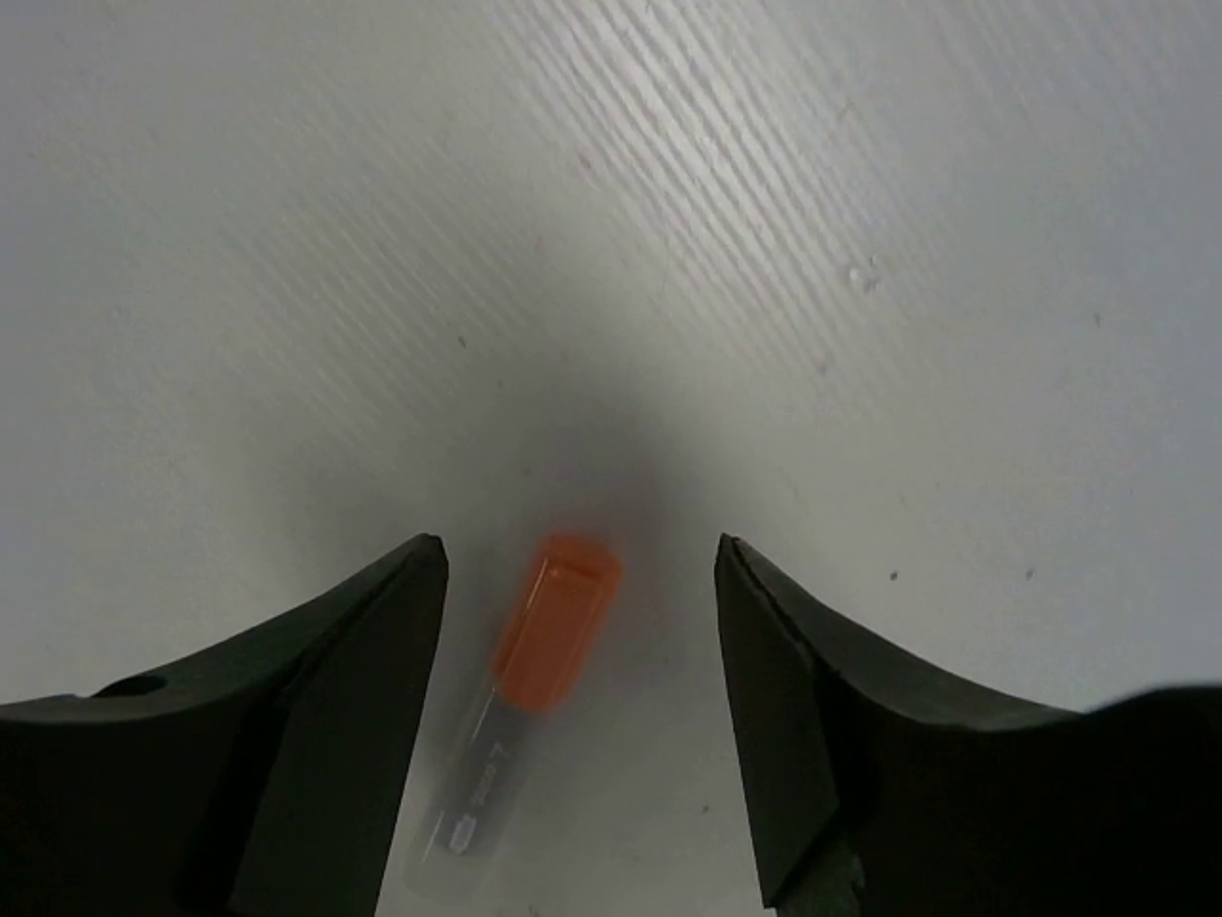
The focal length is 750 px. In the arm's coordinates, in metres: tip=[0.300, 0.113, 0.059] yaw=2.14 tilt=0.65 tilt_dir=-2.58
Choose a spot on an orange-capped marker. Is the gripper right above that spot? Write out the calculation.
Orange-capped marker: pixel (569, 587)
Going straight down, the gripper lands at: (587, 489)
Error right in the picture ≈ -0.004 m
Error up in the picture ≈ -0.021 m
Picture right, in the arm's axes = (cos(yaw), sin(yaw)) = (cos(2.14), sin(2.14)) = (-0.539, 0.842)
Picture up, in the arm's axes = (-sin(yaw), cos(yaw)) = (-0.842, -0.539)
Move = error right × picture right + error up × picture up = -0.004 × (-0.539, 0.842) + (-0.021) × (-0.842, -0.539) = (0.020, 0.008) m
Goal = tip + move = (0.300, 0.113) + (0.020, 0.008) = (0.320, 0.121) m
Length of the move = √(0.020² + 0.008²) = 0.022 m
Lined up (within 0.02 m)? 0.022 ≥ 0.02, so no
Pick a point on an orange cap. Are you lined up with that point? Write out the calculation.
Orange cap: pixel (548, 635)
Going straight down, the gripper lands at: (587, 489)
Error right in the picture ≈ -0.010 m
Error up in the picture ≈ -0.034 m
Picture right, in the arm's axes = (cos(yaw), sin(yaw)) = (cos(2.14), sin(2.14)) = (-0.539, 0.842)
Picture up, in the arm's axes = (-sin(yaw), cos(yaw)) = (-0.842, -0.539)
Move = error right × picture right + error up × picture up = -0.010 × (-0.539, 0.842) + (-0.034) × (-0.842, -0.539) = (0.034, 0.010) m
Goal = tip + move = (0.300, 0.113) + (0.034, 0.010) = (0.334, 0.123) m
Length of the move = √(0.034² + 0.010²) = 0.035 m
Lined up (within 0.02 m)? 0.035 ≥ 0.02, so no
